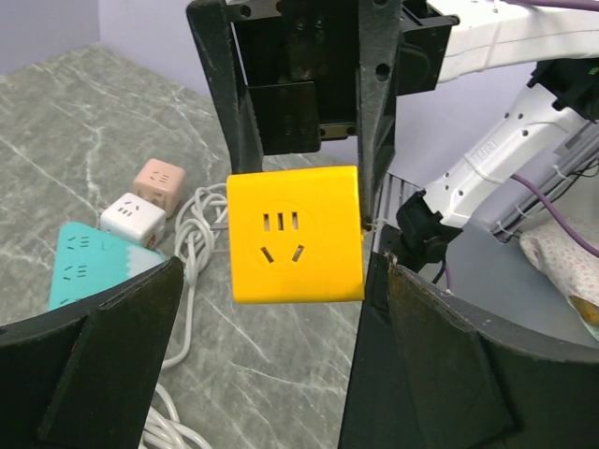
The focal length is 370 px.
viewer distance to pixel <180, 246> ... 19.2 in
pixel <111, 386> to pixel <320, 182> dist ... 4.1 in
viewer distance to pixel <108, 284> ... 15.6 in
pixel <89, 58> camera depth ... 29.2 in
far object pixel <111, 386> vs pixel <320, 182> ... pixel <320, 182>
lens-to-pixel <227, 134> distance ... 7.6 in
